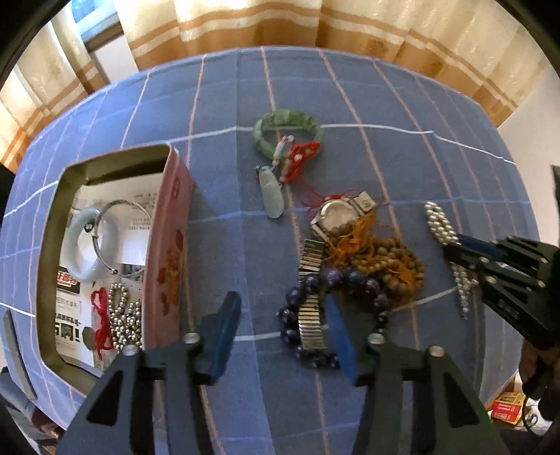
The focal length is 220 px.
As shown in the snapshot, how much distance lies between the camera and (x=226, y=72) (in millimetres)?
213

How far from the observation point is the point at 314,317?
13.7cm

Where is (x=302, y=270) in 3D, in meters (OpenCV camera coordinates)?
(0.015, 0.021, 0.155)

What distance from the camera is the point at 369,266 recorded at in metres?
0.14

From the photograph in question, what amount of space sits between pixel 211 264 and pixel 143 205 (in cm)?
8.6

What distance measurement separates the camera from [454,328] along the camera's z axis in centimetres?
14.6

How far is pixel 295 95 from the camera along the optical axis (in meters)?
0.21

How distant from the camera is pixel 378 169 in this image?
185 mm

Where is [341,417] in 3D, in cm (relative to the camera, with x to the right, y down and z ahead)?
(4.8, 14.2, 12.5)

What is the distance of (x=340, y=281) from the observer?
13.3 cm

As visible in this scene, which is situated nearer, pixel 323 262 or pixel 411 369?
pixel 411 369

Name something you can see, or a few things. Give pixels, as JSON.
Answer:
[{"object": "tin box", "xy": [52, 224]}]

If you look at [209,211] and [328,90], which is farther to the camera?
[328,90]

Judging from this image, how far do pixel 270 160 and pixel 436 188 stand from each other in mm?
178

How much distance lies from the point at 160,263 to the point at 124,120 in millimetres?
225

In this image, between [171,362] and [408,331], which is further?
[408,331]

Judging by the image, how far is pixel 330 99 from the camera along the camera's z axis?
0.21 m

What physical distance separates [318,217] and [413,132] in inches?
7.17
